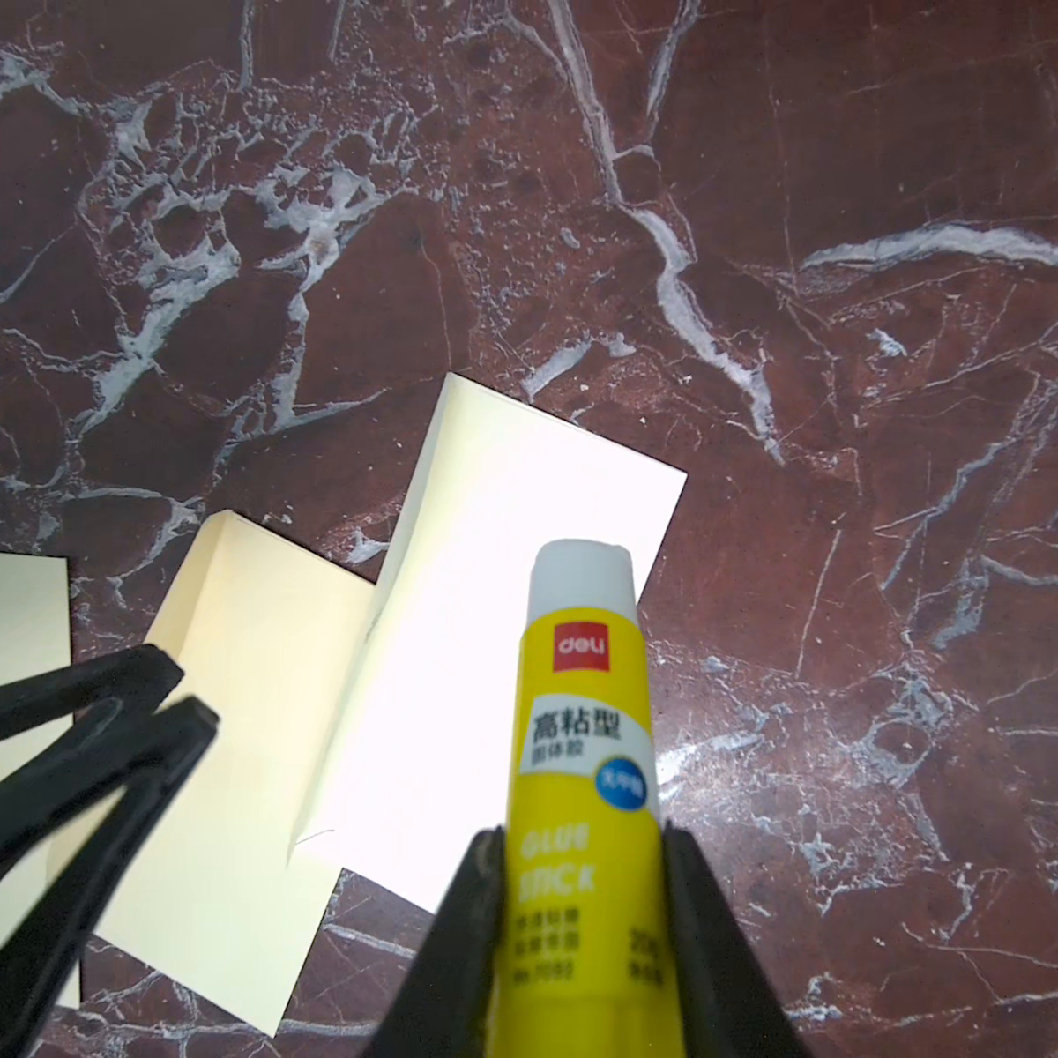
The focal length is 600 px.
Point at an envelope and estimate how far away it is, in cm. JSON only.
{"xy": [518, 479], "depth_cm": 26.0}
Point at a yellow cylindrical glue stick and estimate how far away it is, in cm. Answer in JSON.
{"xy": [584, 975], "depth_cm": 6.9}
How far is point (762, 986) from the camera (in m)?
0.064
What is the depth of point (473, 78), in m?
0.248
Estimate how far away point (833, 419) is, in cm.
24.2
